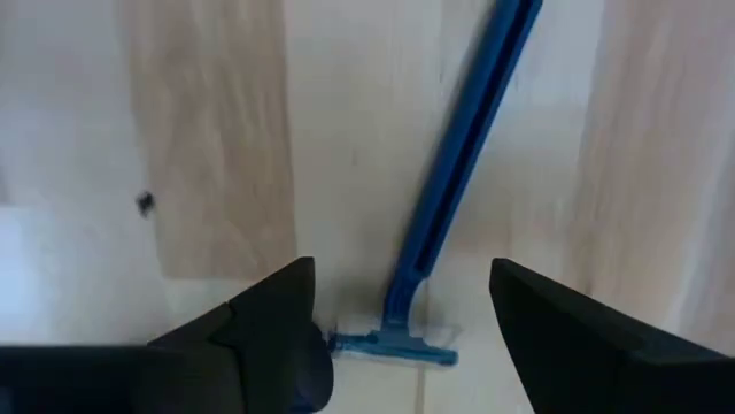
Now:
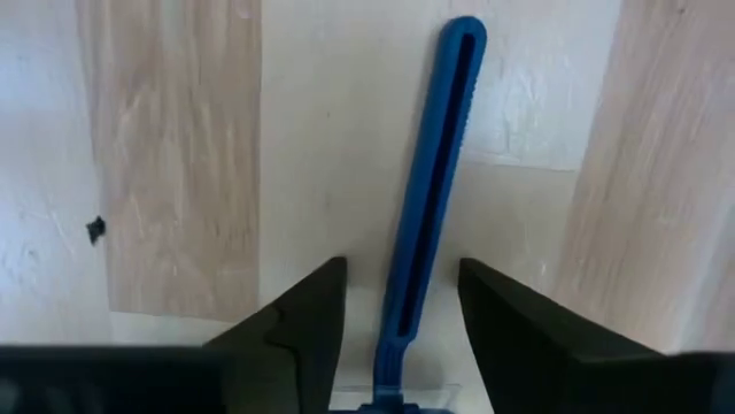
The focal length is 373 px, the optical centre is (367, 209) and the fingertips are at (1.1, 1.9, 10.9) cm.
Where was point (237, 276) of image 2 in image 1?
[274, 238]
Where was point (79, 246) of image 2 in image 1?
[131, 220]
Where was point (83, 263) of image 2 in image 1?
[135, 235]
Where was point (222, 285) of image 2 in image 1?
[262, 247]
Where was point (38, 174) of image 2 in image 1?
[95, 160]
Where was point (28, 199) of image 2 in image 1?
[83, 185]
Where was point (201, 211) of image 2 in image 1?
[238, 180]
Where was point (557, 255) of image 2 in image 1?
[568, 190]
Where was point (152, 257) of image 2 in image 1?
[198, 225]
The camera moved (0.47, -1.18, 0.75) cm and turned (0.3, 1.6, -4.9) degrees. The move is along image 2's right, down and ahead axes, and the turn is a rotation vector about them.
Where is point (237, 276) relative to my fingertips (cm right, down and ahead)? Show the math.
Match in image 1: (274, 238)
Lens distortion: small
With the camera's turn undone = (274, 238) rotated by (-0.3, -1.6, 4.9) degrees = (261, 232)
Shift in y = 232 − 276 = -44 px
Pixels from centre = 232 − 209 = 23 px
Depth = (focal length × move down − pixels from centre × move ahead) ÷ shift = (373 × (-1.18) − 23 × 0.75) ÷ (-44) = (-440.14 − 17.25) ÷ (-44) = -457.39 ÷ (-44) = 10.4 cm
Right of the camera = (x − centre x) × depth ÷ focal length = (237 − 367) × 10.4 ÷ 373 = -3.6 cm
Down from the camera = (y − centre y) × depth ÷ focal length = (276 − 209) × 10.4 ÷ 373 = 1.9 cm
Offset = (right, down, depth) − fingertips = (-3.6, 1.9, 10.4) − (1.1, 1.9, 10.9) = (-4.7, 0.0, -0.5) cm
Is that point where the fingertips would close? maybe
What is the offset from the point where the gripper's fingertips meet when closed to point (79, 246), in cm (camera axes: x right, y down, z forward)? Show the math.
Match in image 1: (131, 220)
Lens distortion: small
With the camera's turn undone = (131, 220) rotated by (-0.3, -1.6, 4.9) degrees = (116, 201)
Shift in y = 201 − 246 = -45 px
Pixels from centre = 201 − 209 = -8 px
Depth = (focal length × move down − pixels from centre × move ahead) ÷ shift = (373 × (-1.18) − (-8) × 0.75) ÷ (-45) = (-440.14 − (-6)) ÷ (-45) = -434.14 ÷ (-45) = 9.6 cm
Right of the camera ≈ -7.6 cm
Down from the camera ≈ 1.0 cm
Offset = (right, down, depth) − fingertips = (-7.6, 1.0, 9.6) − (1.1, 1.9, 10.9) = (-8.7, -0.9, -1.3) cm
Is that point where the fingertips would close? no
